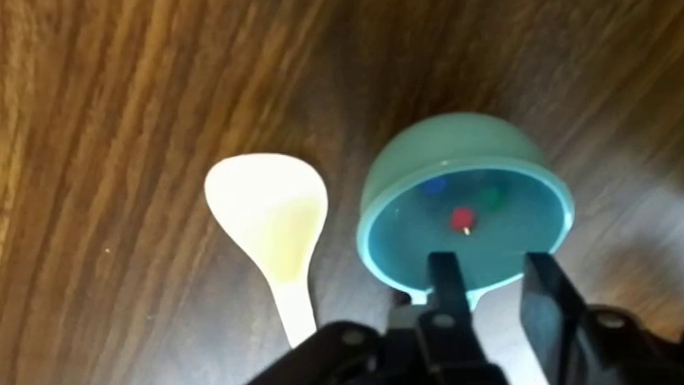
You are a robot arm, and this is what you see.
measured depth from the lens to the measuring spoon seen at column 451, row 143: 162 millimeters
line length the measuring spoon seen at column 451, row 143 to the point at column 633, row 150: 78 millimeters
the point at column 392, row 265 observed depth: 190 millimeters
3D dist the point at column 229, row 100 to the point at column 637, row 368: 131 millimeters
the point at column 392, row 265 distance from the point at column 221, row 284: 77 millimeters
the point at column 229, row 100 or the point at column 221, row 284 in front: the point at column 229, row 100
